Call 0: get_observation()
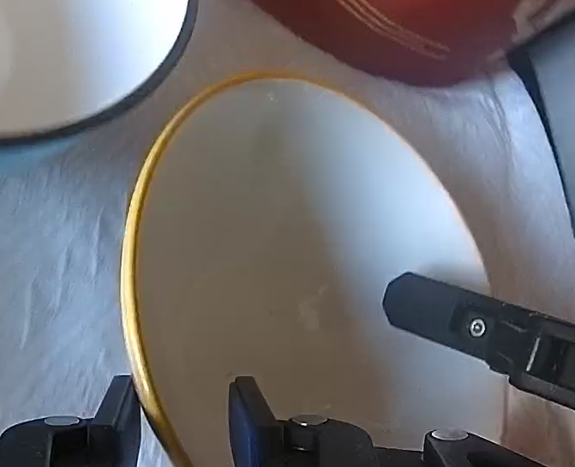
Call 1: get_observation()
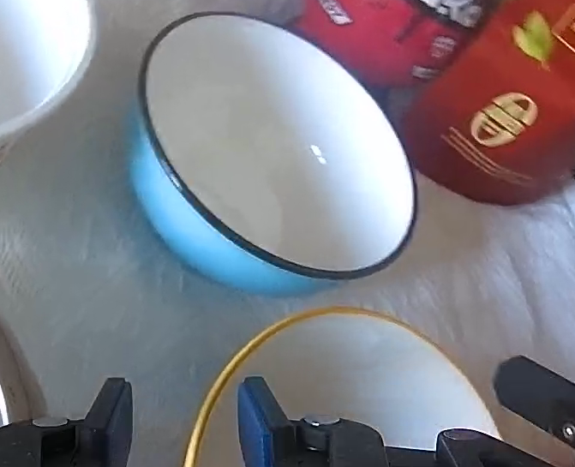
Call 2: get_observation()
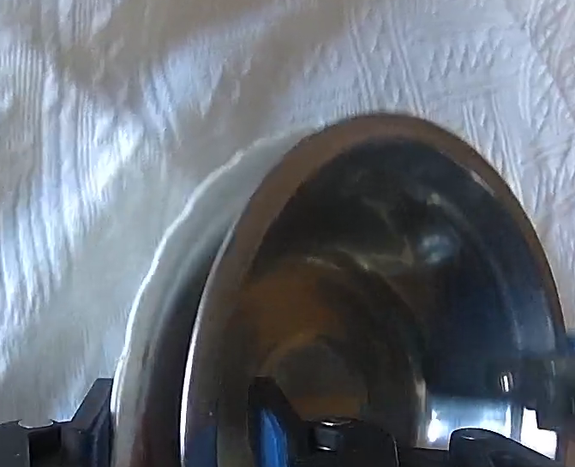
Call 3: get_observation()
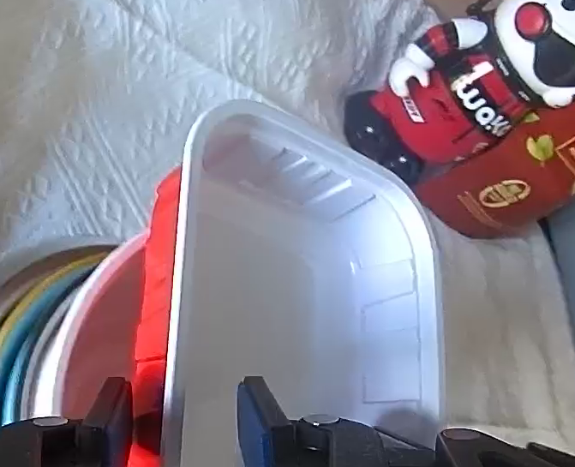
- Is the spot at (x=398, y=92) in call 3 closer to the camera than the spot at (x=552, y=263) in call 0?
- nope
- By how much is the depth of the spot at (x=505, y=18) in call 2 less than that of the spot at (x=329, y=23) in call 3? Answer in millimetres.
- 155 millimeters
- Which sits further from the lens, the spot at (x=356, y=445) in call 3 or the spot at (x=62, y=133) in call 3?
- the spot at (x=62, y=133) in call 3
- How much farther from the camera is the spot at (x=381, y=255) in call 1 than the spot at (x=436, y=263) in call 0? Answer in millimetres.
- 43 millimeters
